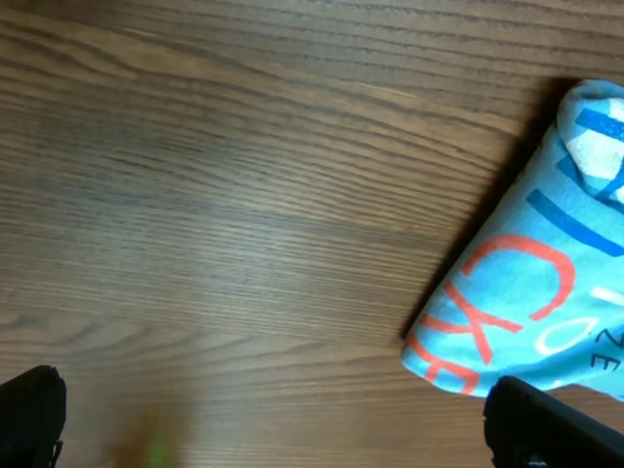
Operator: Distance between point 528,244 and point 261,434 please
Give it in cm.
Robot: 23.5
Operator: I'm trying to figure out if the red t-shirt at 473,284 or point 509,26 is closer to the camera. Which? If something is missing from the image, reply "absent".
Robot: absent
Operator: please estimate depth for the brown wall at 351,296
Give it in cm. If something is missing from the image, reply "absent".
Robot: absent
